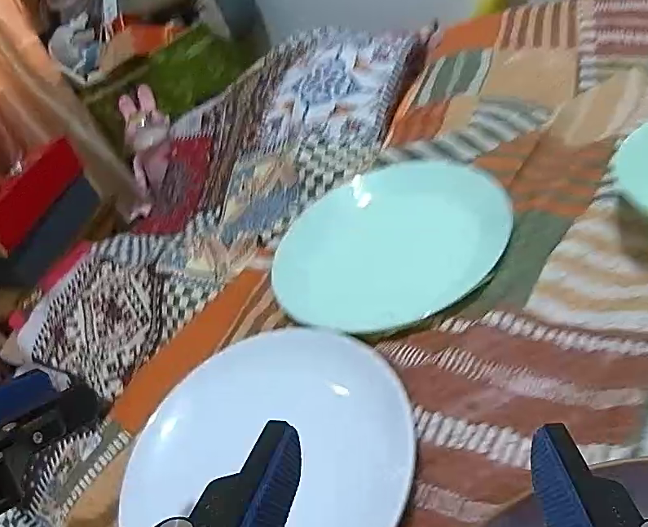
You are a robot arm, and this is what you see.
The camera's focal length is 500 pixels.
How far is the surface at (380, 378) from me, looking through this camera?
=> 10.4 inches
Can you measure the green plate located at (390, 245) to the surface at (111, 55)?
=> 50.2 inches
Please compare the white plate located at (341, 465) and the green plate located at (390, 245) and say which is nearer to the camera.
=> the white plate
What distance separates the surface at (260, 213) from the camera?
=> 25.9 inches
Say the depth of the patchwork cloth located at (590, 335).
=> 9.4 inches
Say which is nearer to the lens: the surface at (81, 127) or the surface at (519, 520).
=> the surface at (519, 520)
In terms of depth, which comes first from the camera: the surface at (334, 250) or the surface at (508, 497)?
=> the surface at (508, 497)
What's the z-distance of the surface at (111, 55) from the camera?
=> 50.4 inches
